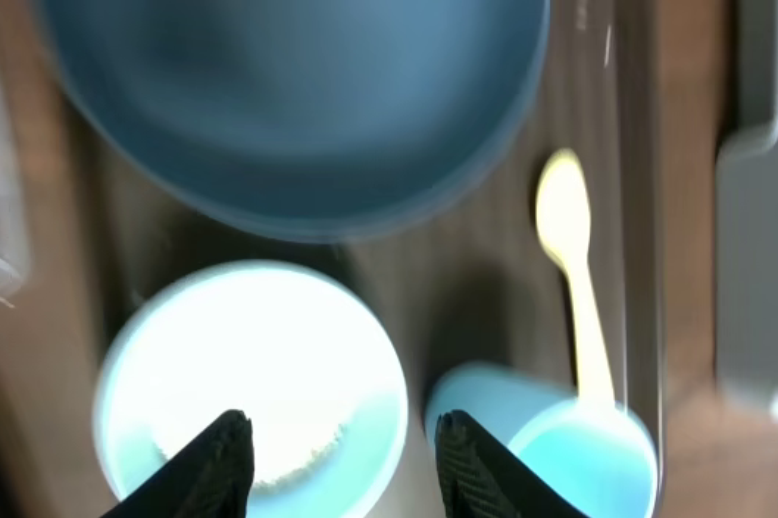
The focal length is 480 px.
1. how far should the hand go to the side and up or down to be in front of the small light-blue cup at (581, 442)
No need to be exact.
right 118 millimeters, then down 107 millimeters
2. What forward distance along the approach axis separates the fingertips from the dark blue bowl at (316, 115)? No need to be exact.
169 millimeters
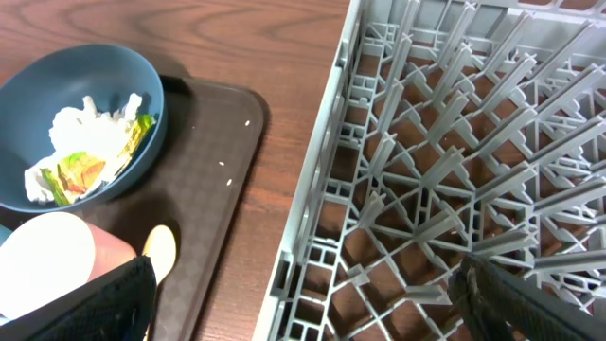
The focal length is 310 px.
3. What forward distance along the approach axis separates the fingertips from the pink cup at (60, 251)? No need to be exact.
108 millimeters
